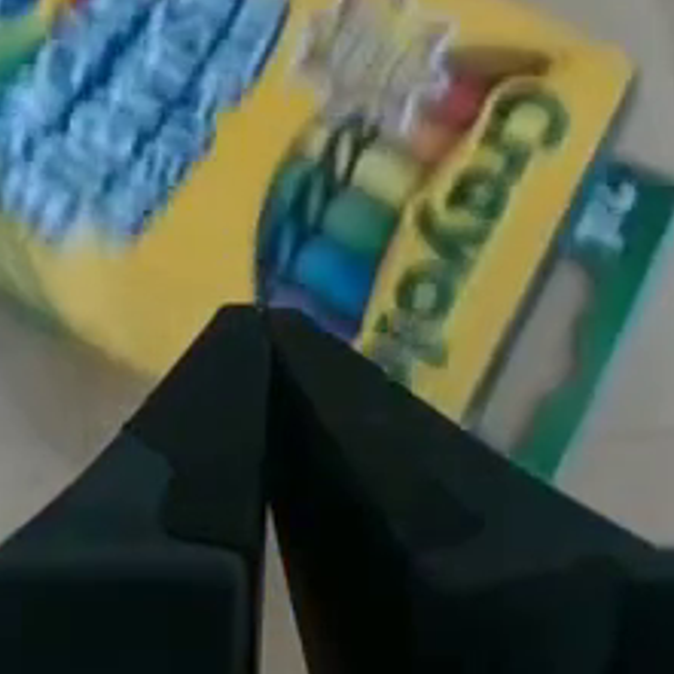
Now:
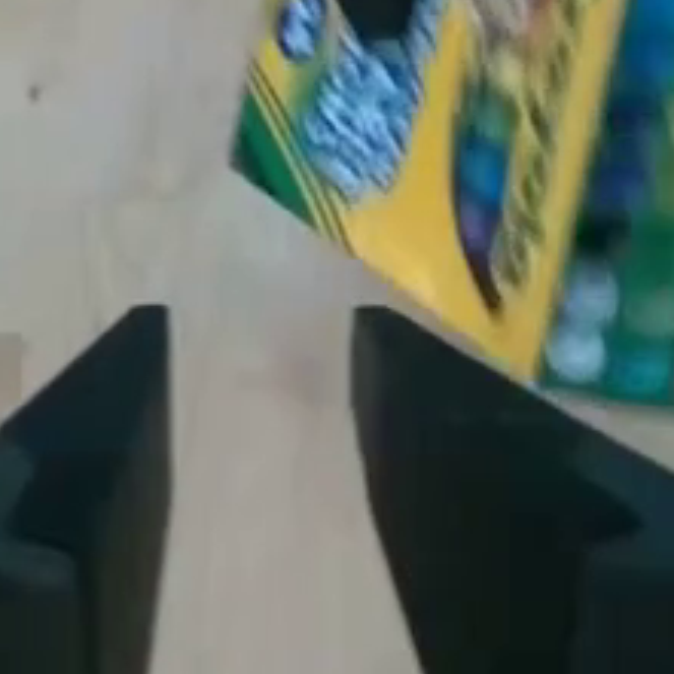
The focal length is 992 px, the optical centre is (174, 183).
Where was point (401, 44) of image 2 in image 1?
moved
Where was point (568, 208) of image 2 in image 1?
moved
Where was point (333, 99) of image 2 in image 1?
moved
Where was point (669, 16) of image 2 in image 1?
moved
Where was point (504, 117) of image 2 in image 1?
moved
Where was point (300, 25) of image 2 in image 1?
moved
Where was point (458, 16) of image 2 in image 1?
moved
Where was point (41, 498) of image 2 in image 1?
on the gripper
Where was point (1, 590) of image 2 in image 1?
on the gripper
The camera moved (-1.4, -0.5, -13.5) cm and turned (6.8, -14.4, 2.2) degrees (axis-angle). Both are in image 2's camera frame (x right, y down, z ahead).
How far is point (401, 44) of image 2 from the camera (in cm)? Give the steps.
In image 1: it moved, so can't triangulate
Depth by eye: about 16.1 cm
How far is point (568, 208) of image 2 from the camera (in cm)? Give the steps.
In image 1: it moved, so can't triangulate
Depth by eye: about 12.6 cm
